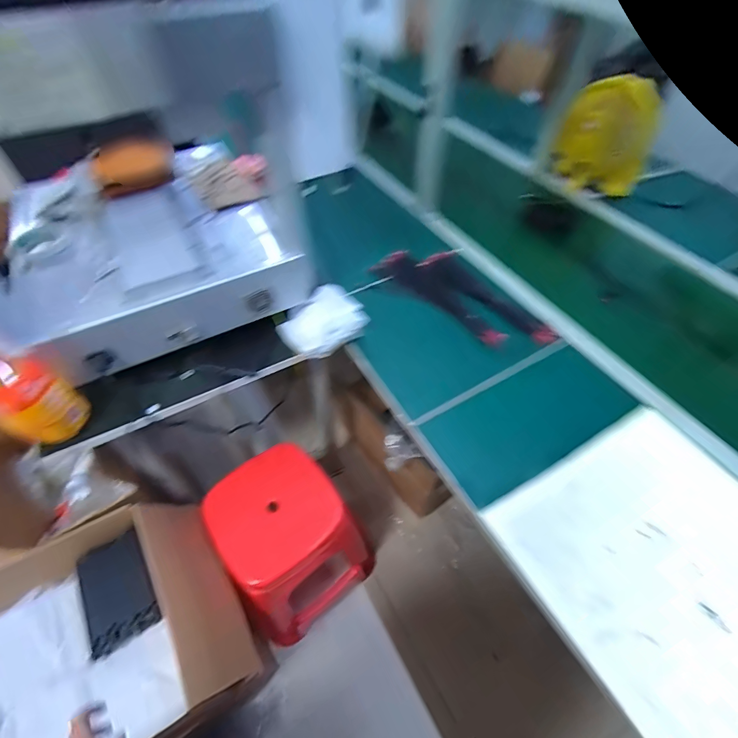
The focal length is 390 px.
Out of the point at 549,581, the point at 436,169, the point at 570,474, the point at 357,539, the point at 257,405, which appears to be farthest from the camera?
the point at 257,405

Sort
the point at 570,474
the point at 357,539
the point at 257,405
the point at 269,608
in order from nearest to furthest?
the point at 570,474, the point at 269,608, the point at 357,539, the point at 257,405

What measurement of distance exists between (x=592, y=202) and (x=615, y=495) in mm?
975

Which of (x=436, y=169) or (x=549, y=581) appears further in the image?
(x=436, y=169)

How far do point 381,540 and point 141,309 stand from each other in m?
1.090

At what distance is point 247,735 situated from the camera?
96.2cm

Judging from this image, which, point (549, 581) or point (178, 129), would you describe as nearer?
point (549, 581)

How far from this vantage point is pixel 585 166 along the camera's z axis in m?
1.103

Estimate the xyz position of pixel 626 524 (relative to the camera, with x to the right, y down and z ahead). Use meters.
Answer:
(0.387, 0.233, 0.580)

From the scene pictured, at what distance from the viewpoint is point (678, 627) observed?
50.7cm

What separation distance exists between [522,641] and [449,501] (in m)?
0.428

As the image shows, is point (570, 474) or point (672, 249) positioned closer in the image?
point (570, 474)

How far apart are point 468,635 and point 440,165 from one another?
4.430ft

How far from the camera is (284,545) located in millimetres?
858

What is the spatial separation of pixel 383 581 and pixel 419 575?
0.123 meters

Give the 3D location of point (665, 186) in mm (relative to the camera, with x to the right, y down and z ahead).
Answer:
(865, -532, 1126)

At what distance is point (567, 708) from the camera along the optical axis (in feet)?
3.190

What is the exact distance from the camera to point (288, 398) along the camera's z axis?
4.991ft

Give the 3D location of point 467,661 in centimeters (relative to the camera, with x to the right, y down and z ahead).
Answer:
(28.0, 83.2, 110.0)

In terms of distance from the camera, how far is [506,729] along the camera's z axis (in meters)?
0.995

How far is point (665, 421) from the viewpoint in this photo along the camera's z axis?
0.683 metres

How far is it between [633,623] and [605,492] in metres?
0.173

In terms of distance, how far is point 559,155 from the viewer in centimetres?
112.0
